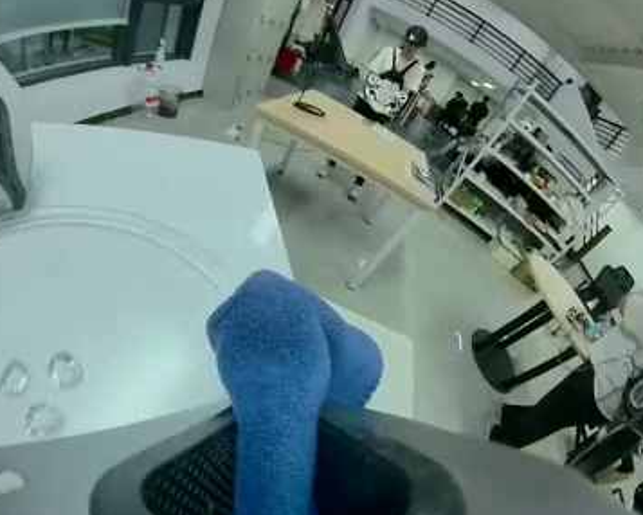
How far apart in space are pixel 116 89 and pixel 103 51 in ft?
1.447

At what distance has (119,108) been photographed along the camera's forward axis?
185.5 centimetres

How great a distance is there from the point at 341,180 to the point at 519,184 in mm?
2838

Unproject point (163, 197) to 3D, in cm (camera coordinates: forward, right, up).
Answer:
(20.5, -13.4, 5.3)

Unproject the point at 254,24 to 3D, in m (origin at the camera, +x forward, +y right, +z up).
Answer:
(2.192, -0.598, 2.362)

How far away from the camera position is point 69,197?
6.24 inches

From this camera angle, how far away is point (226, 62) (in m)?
2.468

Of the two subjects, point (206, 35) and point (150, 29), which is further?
point (206, 35)

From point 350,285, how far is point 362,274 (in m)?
0.189

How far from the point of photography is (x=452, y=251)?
9.602 feet

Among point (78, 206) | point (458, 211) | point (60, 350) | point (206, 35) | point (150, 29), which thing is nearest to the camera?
point (60, 350)

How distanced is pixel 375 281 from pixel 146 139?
1.891m

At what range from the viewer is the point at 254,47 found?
2.472 meters

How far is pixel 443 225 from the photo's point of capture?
3.241 metres

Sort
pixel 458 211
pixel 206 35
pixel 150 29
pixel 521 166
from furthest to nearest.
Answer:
1. pixel 458 211
2. pixel 521 166
3. pixel 206 35
4. pixel 150 29

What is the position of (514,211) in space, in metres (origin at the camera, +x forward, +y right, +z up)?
(3.291, 2.592, 0.622)

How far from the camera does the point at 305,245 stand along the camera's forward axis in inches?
75.93

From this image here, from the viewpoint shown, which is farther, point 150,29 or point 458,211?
point 458,211

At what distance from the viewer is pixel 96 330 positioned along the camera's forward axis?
0.116 metres

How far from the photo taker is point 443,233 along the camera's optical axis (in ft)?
10.174

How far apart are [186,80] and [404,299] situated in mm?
3118

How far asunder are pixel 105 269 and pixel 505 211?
4655 millimetres

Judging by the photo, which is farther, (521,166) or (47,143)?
(521,166)
